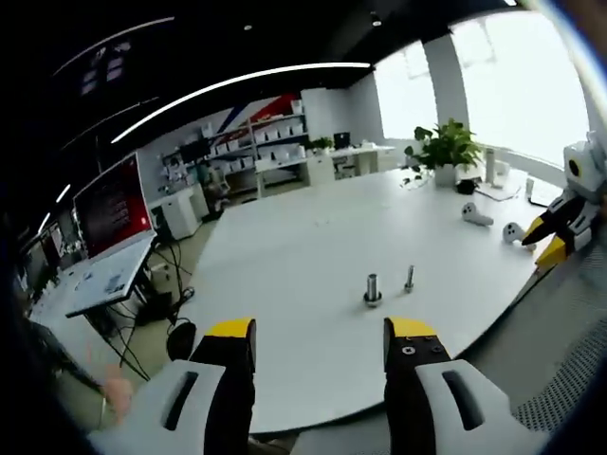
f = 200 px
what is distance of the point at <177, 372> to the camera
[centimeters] 4.5 cm.
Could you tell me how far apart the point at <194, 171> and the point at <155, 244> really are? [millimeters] 3770 mm.
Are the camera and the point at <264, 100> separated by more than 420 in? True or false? False.
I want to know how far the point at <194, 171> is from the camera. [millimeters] 3356 mm.
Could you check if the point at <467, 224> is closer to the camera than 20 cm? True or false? False.
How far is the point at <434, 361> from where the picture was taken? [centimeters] 6.1 cm.
